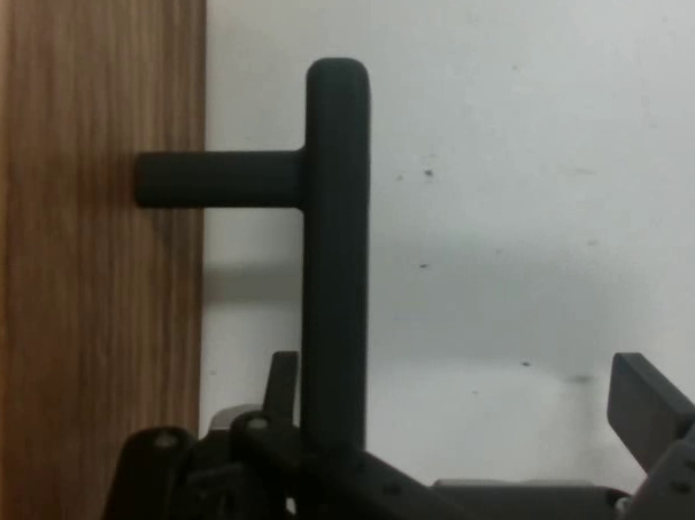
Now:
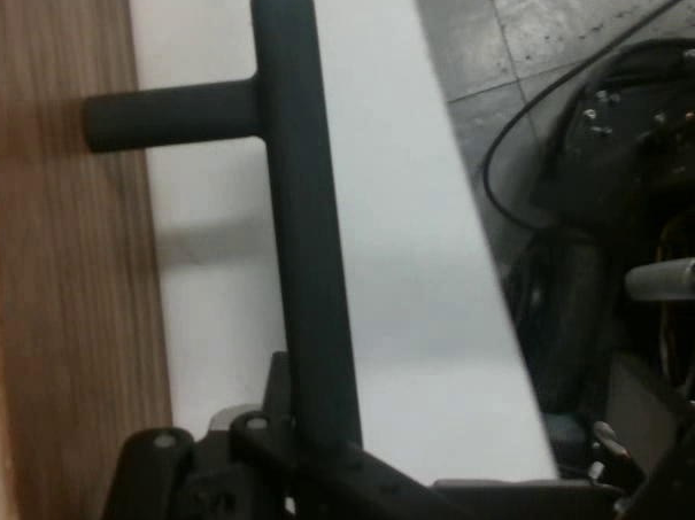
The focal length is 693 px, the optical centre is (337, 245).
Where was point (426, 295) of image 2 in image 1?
out of view
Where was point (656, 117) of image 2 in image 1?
out of view
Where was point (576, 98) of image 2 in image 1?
out of view
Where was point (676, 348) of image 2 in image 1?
out of view
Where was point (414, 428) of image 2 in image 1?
out of view
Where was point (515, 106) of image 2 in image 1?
out of view
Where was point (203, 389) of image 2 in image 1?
out of view
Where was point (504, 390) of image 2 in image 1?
out of view
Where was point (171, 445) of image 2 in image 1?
on the gripper
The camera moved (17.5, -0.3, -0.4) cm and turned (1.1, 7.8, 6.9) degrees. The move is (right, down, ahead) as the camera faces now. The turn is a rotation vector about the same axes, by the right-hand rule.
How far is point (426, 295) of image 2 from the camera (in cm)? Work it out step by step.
Same point in image 1: out of view, so can't triangulate
Estimated depth ≈ 23.5 cm
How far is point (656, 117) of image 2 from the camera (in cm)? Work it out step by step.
Same point in image 1: out of view, so can't triangulate
Estimated depth ≈ 66.5 cm
